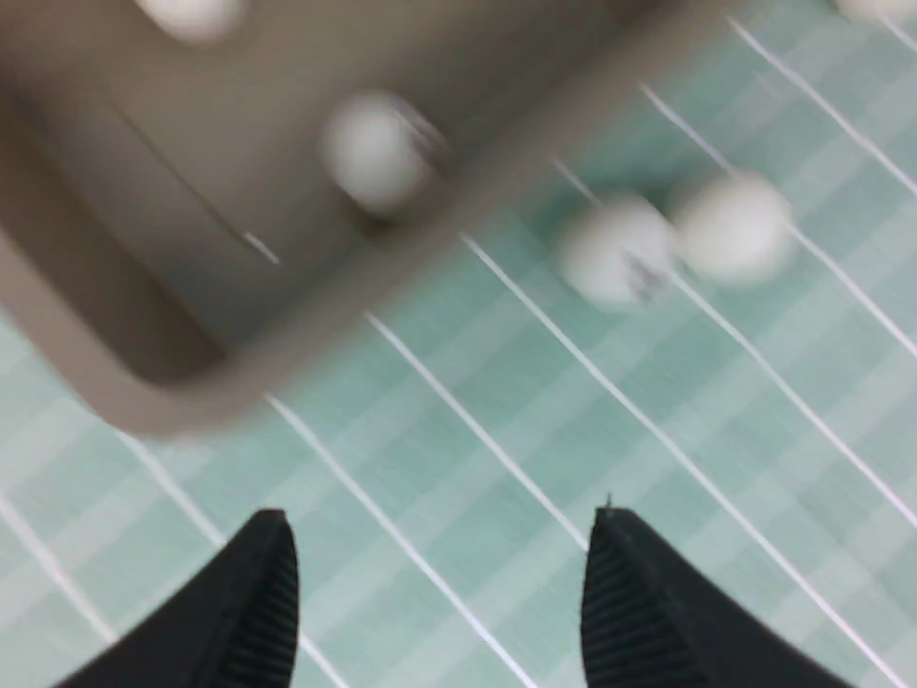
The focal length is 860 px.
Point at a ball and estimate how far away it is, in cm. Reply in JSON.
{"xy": [615, 245], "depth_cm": 30.3}
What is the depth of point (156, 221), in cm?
33.5
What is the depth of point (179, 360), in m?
0.282
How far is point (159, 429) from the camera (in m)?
0.230
